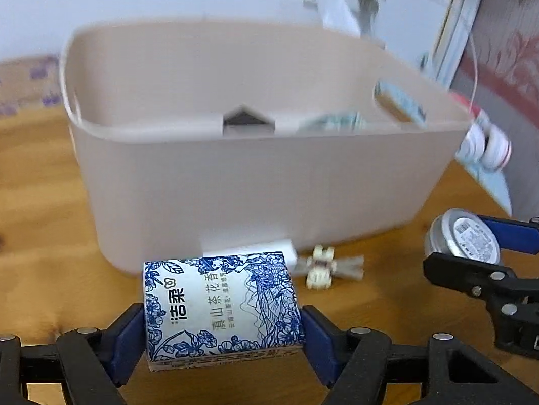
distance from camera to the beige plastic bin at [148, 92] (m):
0.339
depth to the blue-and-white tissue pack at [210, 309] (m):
0.137
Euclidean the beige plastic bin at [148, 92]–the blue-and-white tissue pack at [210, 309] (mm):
264
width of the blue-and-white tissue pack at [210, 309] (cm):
5.7
